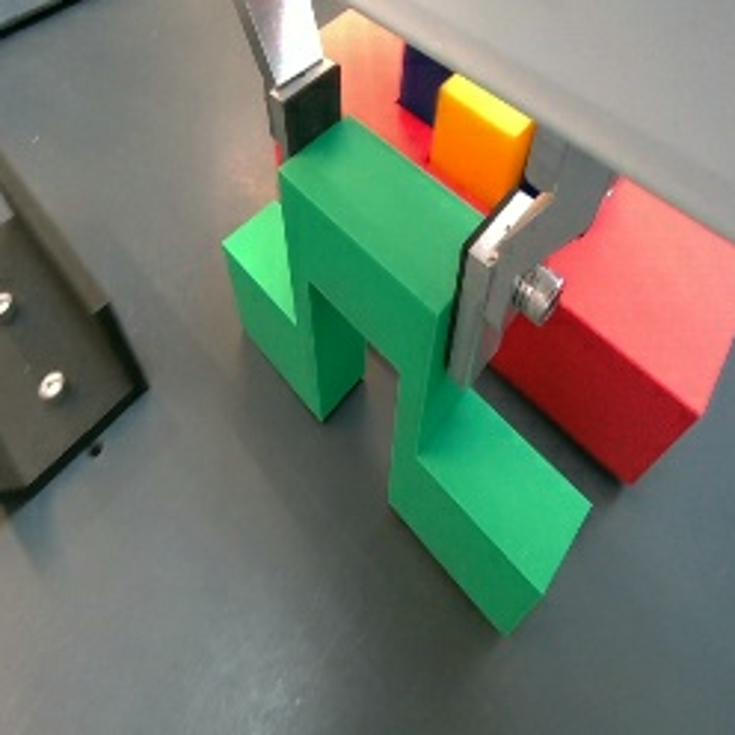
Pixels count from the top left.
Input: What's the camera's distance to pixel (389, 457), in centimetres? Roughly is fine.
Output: 21
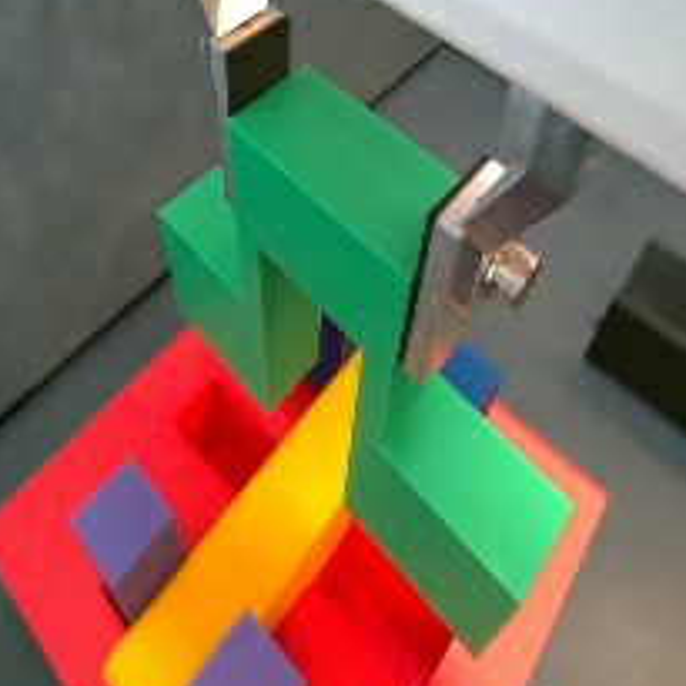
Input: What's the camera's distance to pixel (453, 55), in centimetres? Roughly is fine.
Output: 62
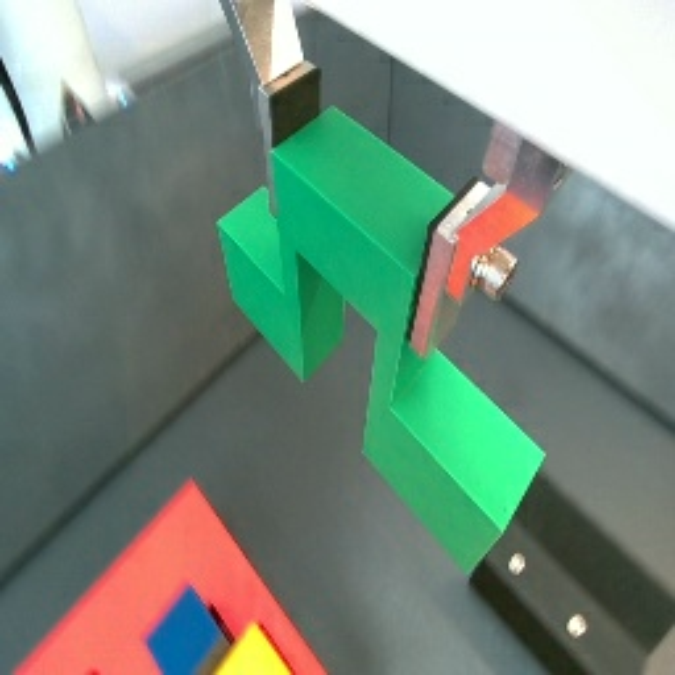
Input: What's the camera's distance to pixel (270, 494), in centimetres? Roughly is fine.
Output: 37
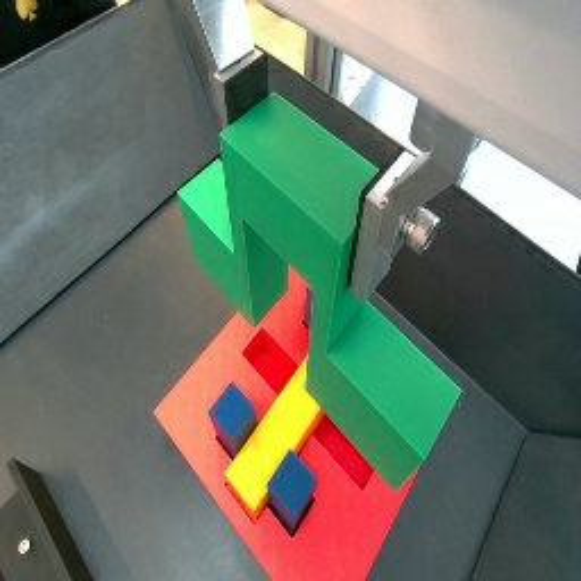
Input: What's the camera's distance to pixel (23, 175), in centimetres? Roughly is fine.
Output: 46
